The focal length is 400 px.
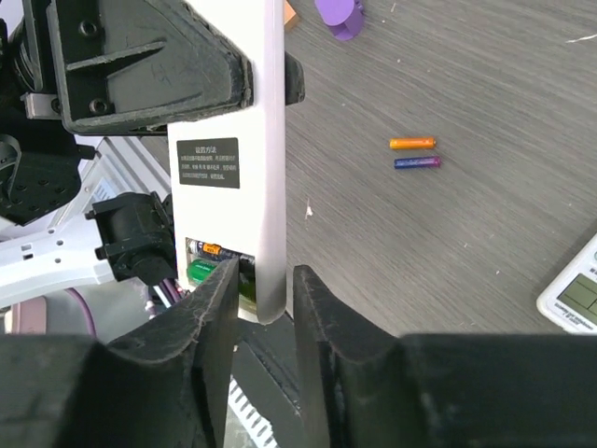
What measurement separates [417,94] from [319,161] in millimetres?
124

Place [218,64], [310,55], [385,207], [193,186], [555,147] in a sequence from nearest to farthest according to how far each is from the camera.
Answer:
[218,64], [193,186], [555,147], [385,207], [310,55]

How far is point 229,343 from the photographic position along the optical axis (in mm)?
121

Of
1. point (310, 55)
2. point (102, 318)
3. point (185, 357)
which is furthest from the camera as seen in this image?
point (102, 318)

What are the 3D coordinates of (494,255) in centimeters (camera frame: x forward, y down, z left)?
(36.3, 2.7, -17.2)

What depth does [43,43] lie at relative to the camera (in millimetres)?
154

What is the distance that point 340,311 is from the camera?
9.7cm

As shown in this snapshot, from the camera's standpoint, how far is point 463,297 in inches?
14.52

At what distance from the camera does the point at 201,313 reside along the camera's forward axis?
9.2 cm

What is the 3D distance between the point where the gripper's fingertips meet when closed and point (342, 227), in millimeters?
294

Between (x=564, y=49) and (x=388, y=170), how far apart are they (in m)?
0.18

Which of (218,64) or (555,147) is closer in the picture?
(218,64)

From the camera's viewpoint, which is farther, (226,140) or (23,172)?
(23,172)

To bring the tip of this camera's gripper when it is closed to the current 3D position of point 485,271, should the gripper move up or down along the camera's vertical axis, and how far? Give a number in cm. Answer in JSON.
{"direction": "down", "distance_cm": 2.4}

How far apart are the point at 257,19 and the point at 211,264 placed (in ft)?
0.28

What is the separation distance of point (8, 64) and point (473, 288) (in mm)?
380

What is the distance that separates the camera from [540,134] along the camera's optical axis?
363mm

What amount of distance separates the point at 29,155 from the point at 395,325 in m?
0.33

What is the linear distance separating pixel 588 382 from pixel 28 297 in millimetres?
440

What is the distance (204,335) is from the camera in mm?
80

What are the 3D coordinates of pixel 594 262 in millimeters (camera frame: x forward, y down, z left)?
(312, 29, -220)

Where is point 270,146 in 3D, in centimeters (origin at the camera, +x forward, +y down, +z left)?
(12.7, -2.4, 0.9)

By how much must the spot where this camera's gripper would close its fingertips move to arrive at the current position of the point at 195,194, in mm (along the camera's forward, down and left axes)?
(2, -28, 27)

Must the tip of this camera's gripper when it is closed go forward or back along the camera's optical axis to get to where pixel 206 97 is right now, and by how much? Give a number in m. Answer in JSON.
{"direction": "back", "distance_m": 0.027}

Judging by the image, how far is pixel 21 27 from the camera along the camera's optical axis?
192 mm

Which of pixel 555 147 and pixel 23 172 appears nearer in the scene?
pixel 23 172

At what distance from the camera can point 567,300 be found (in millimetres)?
317
